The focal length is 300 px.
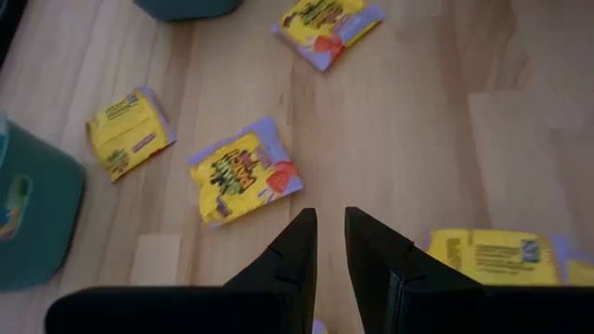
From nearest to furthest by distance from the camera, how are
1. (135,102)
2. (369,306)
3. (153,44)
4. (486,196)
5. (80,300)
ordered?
(80,300) < (369,306) < (486,196) < (135,102) < (153,44)

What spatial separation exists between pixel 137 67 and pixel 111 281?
8.60 inches

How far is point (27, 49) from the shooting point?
14.97 inches

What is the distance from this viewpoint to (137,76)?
1.044 feet

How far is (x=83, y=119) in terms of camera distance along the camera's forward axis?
318 millimetres

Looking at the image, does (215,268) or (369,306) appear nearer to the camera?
(369,306)

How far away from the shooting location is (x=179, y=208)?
25.6 centimetres

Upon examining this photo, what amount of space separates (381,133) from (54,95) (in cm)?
36.6

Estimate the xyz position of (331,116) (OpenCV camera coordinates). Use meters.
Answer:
(0.027, -0.044, 0.250)

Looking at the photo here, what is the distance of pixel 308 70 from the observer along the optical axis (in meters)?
0.270

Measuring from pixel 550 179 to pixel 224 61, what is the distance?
285 millimetres

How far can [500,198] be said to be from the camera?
20.2 cm

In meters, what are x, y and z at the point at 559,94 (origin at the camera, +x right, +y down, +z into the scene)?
(0.187, -0.054, 0.214)

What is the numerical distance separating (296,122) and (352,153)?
0.055m

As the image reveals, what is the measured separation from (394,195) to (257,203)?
101mm

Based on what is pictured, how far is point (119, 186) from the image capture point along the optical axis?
278 millimetres

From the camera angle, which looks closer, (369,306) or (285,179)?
(369,306)

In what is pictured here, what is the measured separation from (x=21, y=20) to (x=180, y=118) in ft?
1.058

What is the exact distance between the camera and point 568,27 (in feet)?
0.745

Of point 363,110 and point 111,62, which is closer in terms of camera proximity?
point 363,110

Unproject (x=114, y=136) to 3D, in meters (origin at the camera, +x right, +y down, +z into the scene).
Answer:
(-0.175, -0.031, 0.283)

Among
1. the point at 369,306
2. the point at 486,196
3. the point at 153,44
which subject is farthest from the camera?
the point at 153,44

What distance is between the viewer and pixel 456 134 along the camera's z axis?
222 millimetres
